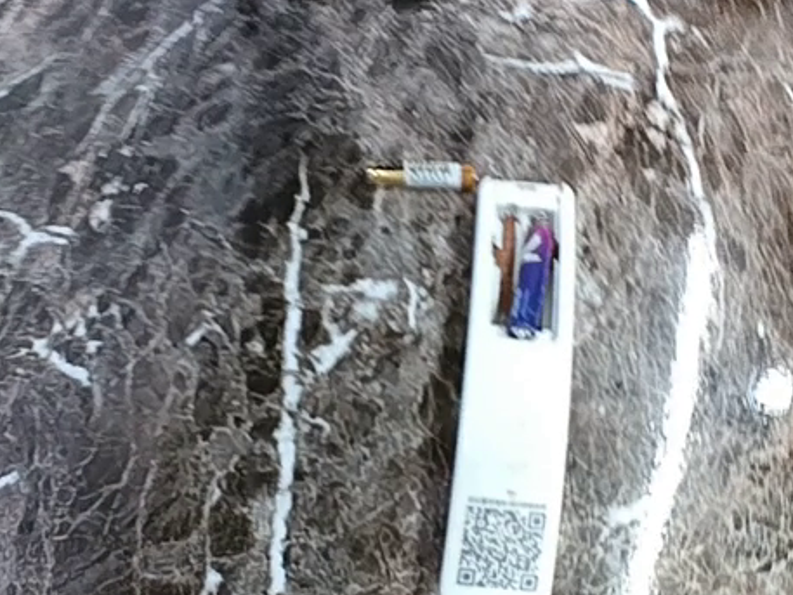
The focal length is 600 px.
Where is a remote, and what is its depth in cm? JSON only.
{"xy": [512, 432], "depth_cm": 18.3}
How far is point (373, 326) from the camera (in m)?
0.22
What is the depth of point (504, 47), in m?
0.25
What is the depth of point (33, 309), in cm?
24.4
